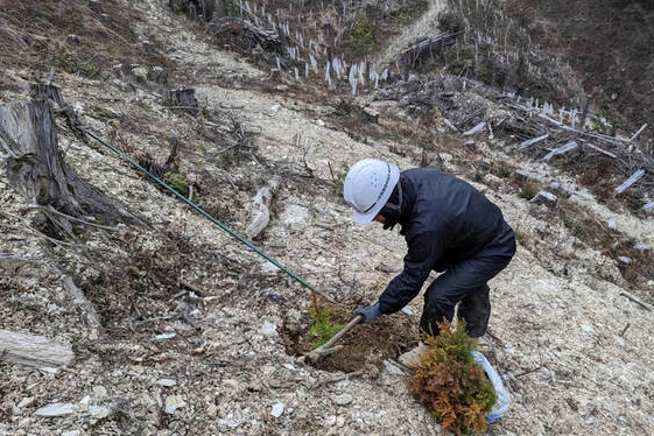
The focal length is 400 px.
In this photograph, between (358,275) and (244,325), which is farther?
(358,275)

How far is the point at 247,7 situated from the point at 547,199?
618 inches

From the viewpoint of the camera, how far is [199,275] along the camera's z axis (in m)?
3.25

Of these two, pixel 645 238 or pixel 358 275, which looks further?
pixel 645 238

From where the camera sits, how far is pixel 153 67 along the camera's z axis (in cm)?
974

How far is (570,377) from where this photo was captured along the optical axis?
3.48 m

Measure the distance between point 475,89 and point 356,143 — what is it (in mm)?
7517

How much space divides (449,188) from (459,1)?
23409mm

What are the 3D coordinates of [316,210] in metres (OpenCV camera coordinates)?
(-0.13, -0.09, 4.97)

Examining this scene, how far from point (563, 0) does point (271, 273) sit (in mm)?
26794

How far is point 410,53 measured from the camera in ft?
58.2

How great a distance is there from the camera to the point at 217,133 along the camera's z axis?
6.46 meters

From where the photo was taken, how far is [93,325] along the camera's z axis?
237 cm

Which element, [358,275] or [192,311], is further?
[358,275]

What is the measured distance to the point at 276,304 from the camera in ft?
10.5

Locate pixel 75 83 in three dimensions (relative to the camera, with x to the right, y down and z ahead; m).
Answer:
(-4.04, -2.16, 6.24)

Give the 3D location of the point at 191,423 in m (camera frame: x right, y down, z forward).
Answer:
(-0.72, 1.10, 2.09)

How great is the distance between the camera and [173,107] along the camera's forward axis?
6677 millimetres

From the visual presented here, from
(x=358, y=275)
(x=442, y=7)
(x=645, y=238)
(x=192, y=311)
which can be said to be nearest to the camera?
(x=192, y=311)

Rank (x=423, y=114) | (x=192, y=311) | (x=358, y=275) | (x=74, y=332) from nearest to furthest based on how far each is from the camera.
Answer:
1. (x=74, y=332)
2. (x=192, y=311)
3. (x=358, y=275)
4. (x=423, y=114)

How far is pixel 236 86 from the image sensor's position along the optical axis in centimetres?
1104

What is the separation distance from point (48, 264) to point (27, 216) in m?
0.46

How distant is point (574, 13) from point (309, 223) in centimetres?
2449
